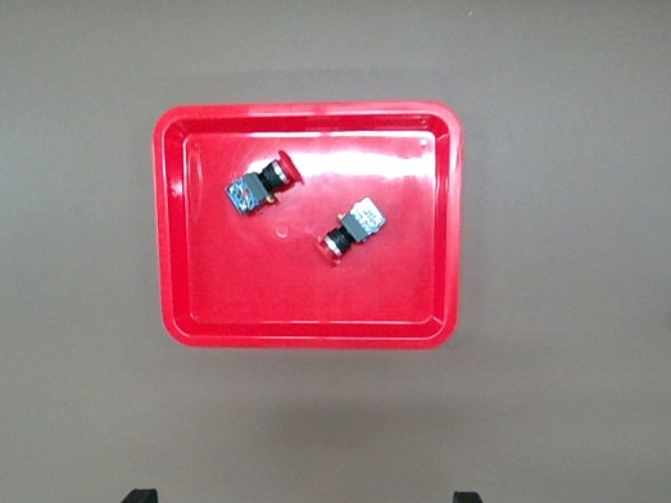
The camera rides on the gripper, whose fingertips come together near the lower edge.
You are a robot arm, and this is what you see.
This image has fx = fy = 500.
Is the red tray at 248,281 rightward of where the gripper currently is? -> No
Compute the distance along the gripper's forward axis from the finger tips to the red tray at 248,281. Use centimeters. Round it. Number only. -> 42
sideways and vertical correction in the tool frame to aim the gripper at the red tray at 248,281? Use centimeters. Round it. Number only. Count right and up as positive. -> [-10, 6]
